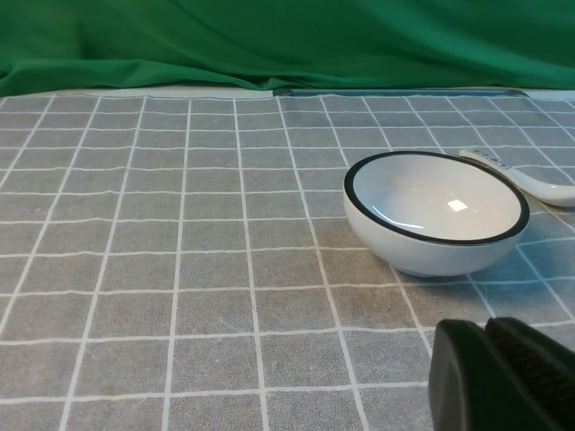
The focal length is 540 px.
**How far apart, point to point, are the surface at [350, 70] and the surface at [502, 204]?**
323 millimeters.

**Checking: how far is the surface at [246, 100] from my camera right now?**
586 millimeters.

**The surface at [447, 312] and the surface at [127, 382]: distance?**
189 millimeters.

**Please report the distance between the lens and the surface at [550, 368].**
97 millimeters.

